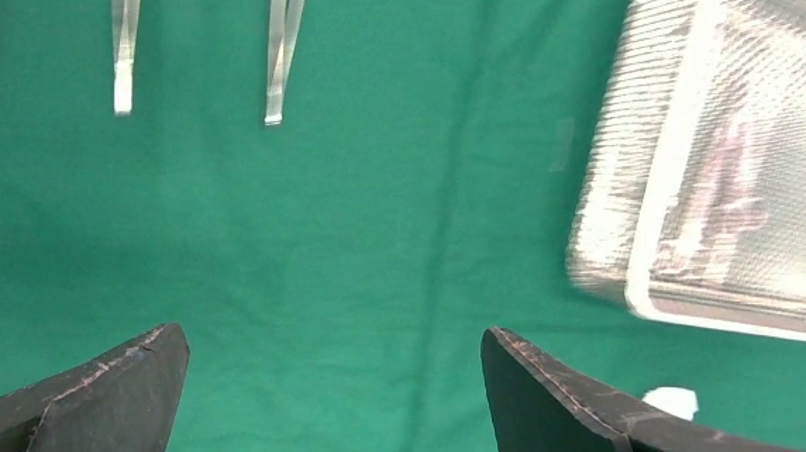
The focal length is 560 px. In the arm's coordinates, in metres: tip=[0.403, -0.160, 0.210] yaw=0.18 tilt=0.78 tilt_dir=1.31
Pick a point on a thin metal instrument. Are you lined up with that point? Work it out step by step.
Thin metal instrument: pixel (285, 14)
Spot straight below the gripper: (218, 247)
Error right in the image: about 0.042 m
Error up in the image: about 0.130 m
Image right, in the arm's axes = (cos(yaw), sin(yaw)) = (cos(0.18), sin(0.18)) = (0.984, 0.179)
Image up, in the arm's axes = (-sin(yaw), cos(yaw)) = (-0.179, 0.984)
Move = error right * image right + error up * image up = 0.042 * (0.984, 0.179) + 0.130 * (-0.179, 0.984) = (0.018, 0.135) m
Target = tip + move = (0.403, -0.160) + (0.018, 0.135) = (0.421, -0.025) m
Length of the move = sqrt(0.018^2 + 0.135^2) = 0.136 m
Lined up (within 0.02 m)? 0.136 >= 0.02, so no
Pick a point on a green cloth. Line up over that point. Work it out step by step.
Green cloth: pixel (336, 254)
Spot straight below the gripper: (218, 247)
Error right in the image: about 0.073 m
Error up in the image: about -0.008 m
Image right, in the arm's axes = (cos(yaw), sin(yaw)) = (cos(0.18), sin(0.18)) = (0.984, 0.179)
Image up, in the arm's axes = (-sin(yaw), cos(yaw)) = (-0.179, 0.984)
Move = error right * image right + error up * image up = 0.073 * (0.984, 0.179) + (-0.008) * (-0.179, 0.984) = (0.073, 0.005) m
Target = tip + move = (0.403, -0.160) + (0.073, 0.005) = (0.476, -0.155) m
Length of the move = sqrt(0.073^2 + 0.005^2) = 0.073 m
Lined up to begin with (within 0.02 m)? 0.073 >= 0.02, so no
